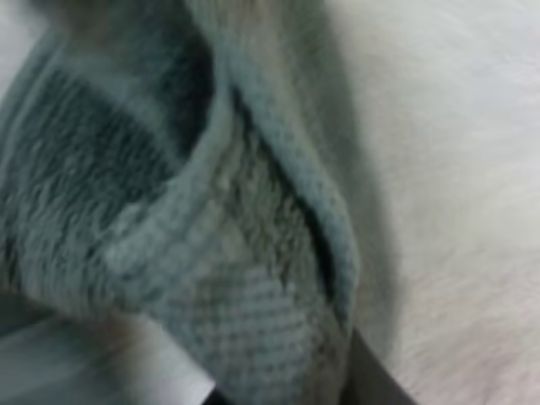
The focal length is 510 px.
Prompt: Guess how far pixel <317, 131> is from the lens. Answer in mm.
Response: about 135 mm

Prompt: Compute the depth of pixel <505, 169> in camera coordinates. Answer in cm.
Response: about 22.0 cm

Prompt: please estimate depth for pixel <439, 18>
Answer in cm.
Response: about 20.2 cm

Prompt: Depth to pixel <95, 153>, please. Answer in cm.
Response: about 11.7 cm

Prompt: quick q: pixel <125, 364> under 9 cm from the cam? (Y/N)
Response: N

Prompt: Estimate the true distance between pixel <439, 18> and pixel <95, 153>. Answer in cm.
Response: about 14.8 cm

